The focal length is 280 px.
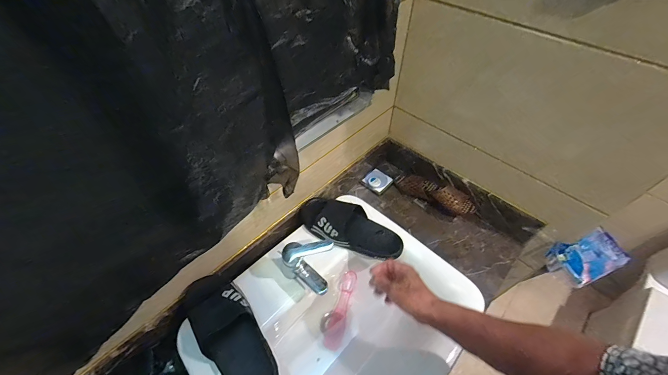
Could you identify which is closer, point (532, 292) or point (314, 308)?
point (314, 308)

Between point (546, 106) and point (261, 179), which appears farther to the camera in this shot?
point (546, 106)

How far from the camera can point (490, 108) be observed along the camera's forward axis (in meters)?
0.71

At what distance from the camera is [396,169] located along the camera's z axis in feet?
3.40

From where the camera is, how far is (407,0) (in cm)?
66.3

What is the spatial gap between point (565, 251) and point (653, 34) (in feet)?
1.80

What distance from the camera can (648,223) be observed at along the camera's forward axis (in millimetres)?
1038

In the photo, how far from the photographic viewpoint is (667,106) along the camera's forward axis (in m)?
0.48

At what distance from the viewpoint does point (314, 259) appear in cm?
68.6

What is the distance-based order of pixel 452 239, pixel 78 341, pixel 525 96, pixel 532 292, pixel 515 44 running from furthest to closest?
pixel 532 292 > pixel 452 239 > pixel 525 96 > pixel 515 44 > pixel 78 341

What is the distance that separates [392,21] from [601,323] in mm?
1446

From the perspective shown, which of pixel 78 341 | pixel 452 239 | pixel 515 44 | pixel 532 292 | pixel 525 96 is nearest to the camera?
pixel 78 341

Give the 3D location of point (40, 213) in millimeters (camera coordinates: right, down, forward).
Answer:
(-324, 29, 312)

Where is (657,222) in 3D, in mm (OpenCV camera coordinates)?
(1174, 128, 1025)

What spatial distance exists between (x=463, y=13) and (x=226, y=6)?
0.52 m

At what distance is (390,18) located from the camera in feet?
1.58

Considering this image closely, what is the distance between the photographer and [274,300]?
0.62 m

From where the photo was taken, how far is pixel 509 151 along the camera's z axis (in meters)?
0.75

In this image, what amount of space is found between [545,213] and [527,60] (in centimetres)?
40.0

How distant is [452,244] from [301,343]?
0.51 metres

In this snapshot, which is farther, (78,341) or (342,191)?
(342,191)

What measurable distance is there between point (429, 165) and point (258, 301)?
0.65 metres

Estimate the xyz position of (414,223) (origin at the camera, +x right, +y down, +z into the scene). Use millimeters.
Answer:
(254, 114, 889)
